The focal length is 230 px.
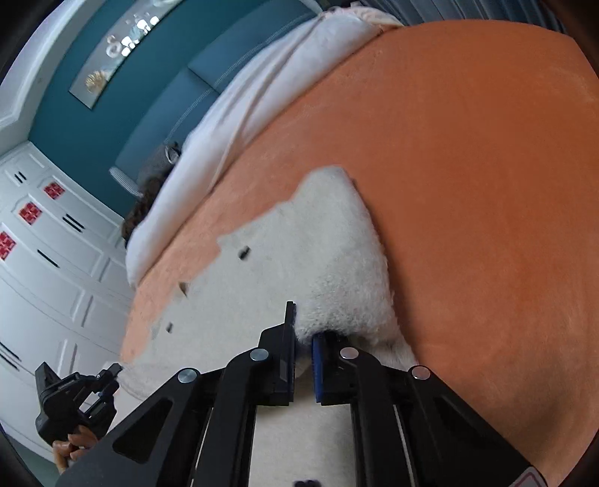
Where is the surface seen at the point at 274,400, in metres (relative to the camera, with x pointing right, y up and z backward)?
(-0.009, -0.050, -0.066)

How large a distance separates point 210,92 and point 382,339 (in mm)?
1625

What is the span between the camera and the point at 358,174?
242mm

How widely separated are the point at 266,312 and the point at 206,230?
371mm

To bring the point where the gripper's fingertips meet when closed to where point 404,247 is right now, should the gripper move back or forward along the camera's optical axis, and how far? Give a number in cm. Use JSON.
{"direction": "forward", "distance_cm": 3.2}

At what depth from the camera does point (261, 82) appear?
0.66 m

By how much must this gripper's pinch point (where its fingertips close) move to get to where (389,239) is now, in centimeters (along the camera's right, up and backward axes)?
(6.7, 4.6, -4.5)

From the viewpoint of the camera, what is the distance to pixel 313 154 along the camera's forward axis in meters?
0.34

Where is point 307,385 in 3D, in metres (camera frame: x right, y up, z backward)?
(0.004, -0.094, -0.145)

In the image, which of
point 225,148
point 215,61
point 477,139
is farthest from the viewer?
point 215,61

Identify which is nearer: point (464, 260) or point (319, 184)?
point (464, 260)

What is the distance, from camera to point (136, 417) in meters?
0.04

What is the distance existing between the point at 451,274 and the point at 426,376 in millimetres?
87

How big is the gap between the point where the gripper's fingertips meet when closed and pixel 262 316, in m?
0.09

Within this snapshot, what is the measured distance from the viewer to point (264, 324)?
19.7cm

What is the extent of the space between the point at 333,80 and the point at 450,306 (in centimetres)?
71.7

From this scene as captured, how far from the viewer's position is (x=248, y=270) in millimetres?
260

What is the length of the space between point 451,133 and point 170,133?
5.336 ft

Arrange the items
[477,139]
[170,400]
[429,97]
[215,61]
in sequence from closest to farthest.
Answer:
[170,400] → [477,139] → [429,97] → [215,61]

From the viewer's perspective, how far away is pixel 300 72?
2.147 feet

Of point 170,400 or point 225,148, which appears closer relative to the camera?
point 170,400

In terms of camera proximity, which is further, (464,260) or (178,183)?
(178,183)

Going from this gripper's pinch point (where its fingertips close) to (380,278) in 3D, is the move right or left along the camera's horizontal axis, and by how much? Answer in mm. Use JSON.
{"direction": "right", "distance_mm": 45}

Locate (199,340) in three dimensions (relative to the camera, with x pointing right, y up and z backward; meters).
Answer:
(-0.128, -0.111, -0.257)

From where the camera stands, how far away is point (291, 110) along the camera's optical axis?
0.63 meters

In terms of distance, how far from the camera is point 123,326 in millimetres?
1146
